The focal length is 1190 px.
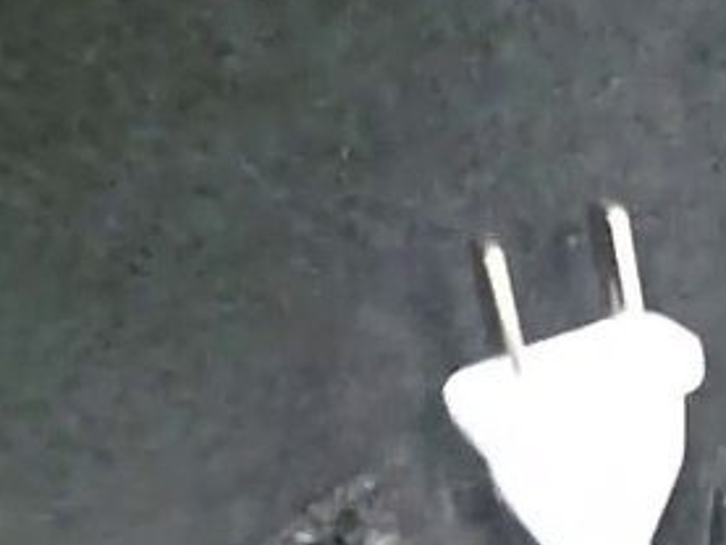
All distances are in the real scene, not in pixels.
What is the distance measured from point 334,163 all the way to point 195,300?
0.78 inches

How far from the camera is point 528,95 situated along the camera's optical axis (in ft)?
0.398

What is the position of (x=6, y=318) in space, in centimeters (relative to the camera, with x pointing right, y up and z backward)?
(-3.5, -0.5, -12.4)

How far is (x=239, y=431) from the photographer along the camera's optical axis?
0.127 m

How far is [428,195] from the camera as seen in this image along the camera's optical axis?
123 millimetres

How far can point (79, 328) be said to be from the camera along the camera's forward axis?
0.410 feet

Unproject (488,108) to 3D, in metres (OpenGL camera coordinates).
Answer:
(0.013, 0.017, -0.122)

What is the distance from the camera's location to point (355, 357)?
12.6 centimetres

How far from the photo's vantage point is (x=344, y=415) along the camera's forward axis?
0.417ft

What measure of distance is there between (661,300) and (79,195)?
6.0 cm

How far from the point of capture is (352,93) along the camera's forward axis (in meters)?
0.121

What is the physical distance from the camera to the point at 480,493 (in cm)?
12.9

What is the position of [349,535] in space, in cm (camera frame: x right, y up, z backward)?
(-0.1, -2.6, -11.6)

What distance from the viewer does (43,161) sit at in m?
0.122

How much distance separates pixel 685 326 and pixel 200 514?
56 millimetres

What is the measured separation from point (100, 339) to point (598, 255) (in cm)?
5.2

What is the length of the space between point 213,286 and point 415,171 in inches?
0.93

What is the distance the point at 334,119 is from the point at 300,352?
24 millimetres
